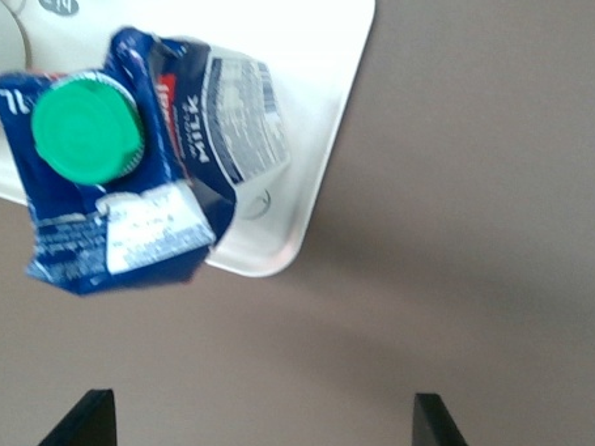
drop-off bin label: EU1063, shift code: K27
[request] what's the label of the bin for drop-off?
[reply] The drop-off bin label is EU1063.
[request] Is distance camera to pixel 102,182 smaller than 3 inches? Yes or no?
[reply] no
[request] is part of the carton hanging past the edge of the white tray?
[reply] Yes, part of it sticks out past the tray edge.
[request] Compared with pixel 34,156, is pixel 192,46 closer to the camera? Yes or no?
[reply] no
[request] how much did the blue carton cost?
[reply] Can't tell the price from the photo.
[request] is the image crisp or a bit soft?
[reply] It's a bit soft, and the small print on the packaging is blurry.
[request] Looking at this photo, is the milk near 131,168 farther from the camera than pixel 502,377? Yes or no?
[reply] no
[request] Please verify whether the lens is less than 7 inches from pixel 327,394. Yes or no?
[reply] no
